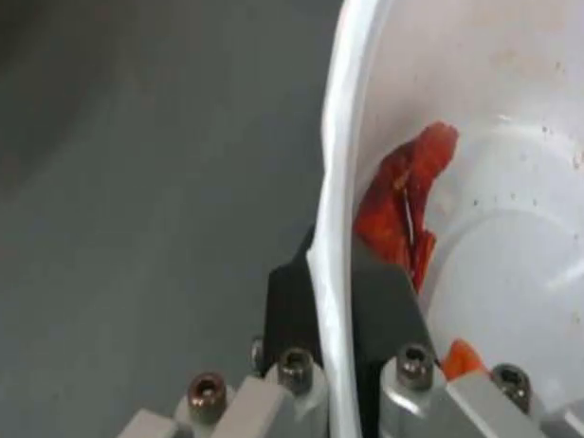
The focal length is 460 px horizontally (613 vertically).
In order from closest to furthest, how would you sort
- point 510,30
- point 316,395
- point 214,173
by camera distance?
point 316,395
point 510,30
point 214,173

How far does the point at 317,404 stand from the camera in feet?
0.300

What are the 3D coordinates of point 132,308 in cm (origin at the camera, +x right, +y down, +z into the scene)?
(-6.2, 2.6, 18.0)

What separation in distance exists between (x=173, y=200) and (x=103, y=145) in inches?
1.43

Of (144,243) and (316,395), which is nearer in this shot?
(316,395)

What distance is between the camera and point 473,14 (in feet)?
0.540

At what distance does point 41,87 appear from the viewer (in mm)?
203

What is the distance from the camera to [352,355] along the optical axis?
101 millimetres

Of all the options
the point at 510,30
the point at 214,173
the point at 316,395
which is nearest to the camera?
the point at 316,395

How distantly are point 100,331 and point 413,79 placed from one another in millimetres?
137

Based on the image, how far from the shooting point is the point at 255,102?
0.716ft

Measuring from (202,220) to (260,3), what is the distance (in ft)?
0.319

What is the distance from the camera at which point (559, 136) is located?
0.639 feet

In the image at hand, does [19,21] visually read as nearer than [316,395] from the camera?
No

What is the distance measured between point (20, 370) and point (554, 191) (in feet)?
0.713

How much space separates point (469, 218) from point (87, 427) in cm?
15.9

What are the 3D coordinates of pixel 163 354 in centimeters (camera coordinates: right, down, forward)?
(-4.9, 3.9, 17.7)

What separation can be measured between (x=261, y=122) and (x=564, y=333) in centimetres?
14.5

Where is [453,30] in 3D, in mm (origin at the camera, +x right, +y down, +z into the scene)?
(58, -51, 164)

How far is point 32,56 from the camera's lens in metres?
0.208

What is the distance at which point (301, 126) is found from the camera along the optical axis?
21.7cm

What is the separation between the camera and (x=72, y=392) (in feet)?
0.551

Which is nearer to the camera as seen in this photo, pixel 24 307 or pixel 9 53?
pixel 24 307
